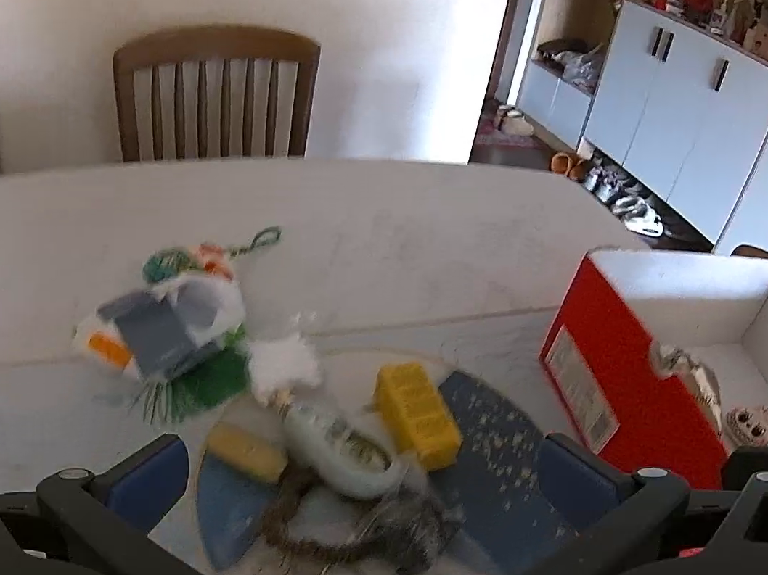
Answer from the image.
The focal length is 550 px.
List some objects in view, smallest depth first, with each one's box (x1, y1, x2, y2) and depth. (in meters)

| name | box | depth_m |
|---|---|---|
| yellow sponge | [205, 423, 288, 485] | 0.316 |
| yellow sponge | [375, 363, 462, 471] | 0.335 |
| brown wooden chair | [113, 25, 321, 162] | 1.117 |
| white cabinet | [622, 22, 716, 201] | 2.074 |
| white cabinet | [584, 2, 679, 162] | 2.173 |
| shoe | [624, 204, 664, 239] | 2.230 |
| shoe | [610, 194, 648, 219] | 2.333 |
| white cabinet | [518, 61, 592, 148] | 2.744 |
| shoe | [499, 110, 535, 136] | 2.895 |

